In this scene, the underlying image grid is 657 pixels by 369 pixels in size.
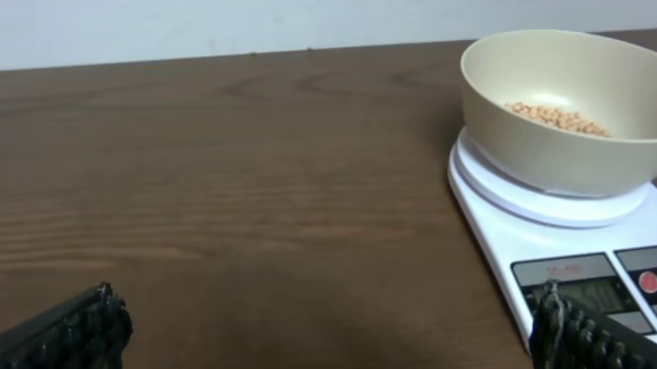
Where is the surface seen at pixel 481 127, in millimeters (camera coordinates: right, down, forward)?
(105, -39, 295)

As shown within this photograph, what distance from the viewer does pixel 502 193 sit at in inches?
12.09

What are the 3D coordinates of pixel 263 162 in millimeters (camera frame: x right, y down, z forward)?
(-59, -20, 398)

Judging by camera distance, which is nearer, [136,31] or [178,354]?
[178,354]

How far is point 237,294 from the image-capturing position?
29.0cm

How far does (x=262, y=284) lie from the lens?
0.971 feet

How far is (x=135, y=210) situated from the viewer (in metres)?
0.352

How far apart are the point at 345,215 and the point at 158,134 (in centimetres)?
22.0

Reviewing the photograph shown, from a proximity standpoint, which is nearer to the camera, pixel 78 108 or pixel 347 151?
pixel 347 151

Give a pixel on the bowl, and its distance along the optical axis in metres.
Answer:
(586, 107), 0.366 metres

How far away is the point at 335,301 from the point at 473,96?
16.4 centimetres

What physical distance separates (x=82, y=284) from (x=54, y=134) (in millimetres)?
216

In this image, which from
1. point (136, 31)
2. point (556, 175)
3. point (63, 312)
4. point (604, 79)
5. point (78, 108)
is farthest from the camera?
point (136, 31)

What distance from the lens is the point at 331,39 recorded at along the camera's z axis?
22.73 inches

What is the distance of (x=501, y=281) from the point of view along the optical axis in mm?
275

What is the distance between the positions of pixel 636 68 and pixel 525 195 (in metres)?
0.149

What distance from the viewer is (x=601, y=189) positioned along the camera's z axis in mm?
275

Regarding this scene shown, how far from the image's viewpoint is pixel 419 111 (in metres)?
0.459
